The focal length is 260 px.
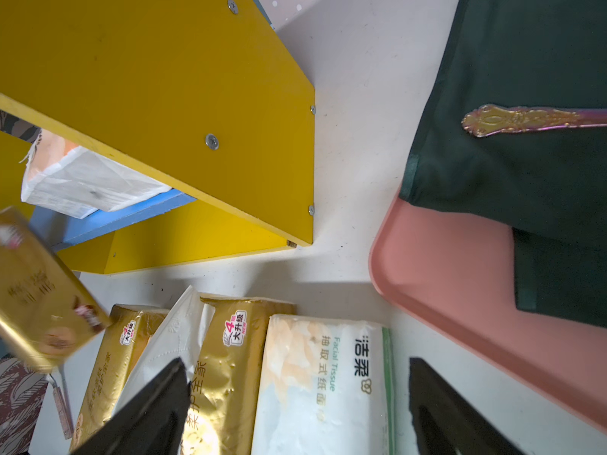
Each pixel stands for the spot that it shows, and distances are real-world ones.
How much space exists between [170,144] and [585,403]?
0.267 metres

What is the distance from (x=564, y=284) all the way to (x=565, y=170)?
0.226 feet

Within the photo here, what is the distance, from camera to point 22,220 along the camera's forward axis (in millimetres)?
261

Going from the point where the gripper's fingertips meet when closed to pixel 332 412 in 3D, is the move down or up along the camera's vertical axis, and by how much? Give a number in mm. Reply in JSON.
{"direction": "down", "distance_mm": 57}

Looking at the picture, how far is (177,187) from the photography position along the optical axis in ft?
0.507

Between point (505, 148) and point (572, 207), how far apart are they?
0.176 feet

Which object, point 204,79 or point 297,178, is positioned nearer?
point 204,79

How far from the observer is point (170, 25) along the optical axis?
15.7 cm

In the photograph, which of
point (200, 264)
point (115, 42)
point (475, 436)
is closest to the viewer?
point (475, 436)

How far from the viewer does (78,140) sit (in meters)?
0.116

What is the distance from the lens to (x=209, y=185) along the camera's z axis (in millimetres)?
166

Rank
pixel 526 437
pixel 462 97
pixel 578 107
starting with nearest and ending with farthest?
pixel 526 437
pixel 578 107
pixel 462 97

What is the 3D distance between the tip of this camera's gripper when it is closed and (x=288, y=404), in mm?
101

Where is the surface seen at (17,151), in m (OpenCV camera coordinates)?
(-0.501, -0.124, 0.426)

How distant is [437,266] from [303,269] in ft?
0.406

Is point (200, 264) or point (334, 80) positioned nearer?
point (334, 80)

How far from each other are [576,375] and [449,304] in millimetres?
67

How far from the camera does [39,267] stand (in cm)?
25.9

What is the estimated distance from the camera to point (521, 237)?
0.563ft

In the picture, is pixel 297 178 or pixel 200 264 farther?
pixel 200 264

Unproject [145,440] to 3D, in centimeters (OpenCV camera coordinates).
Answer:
(-4.5, 5.6, 7.1)

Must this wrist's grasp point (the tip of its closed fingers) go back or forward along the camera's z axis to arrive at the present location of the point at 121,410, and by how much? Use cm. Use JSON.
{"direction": "back", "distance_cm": 2.7}

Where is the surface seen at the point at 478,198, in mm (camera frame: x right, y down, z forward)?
(122, -19, 183)

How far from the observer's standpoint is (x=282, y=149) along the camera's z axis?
0.797ft

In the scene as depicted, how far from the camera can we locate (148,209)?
0.190 meters

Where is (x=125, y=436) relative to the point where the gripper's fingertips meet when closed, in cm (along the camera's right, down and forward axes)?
(-4.1, -0.1, -3.3)

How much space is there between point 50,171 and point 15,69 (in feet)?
0.227
